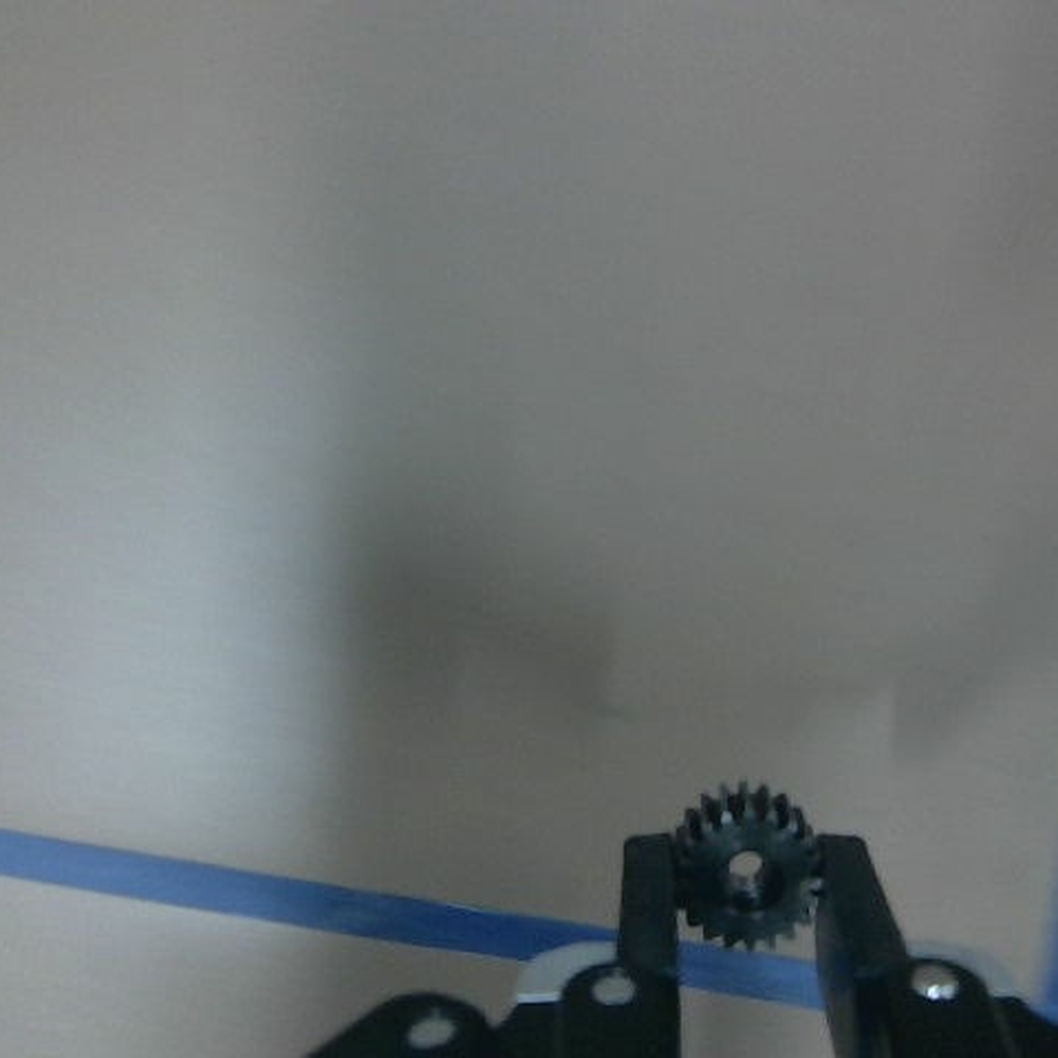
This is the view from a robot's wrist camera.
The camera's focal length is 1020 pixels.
Input: How wide do my fingers need to spread to hold the small black gear in m?
Output: roughly 0.020m
Input: Estimate the camera's range to the small black gear. (Unit: m)
Output: The camera is 0.149m from the small black gear.
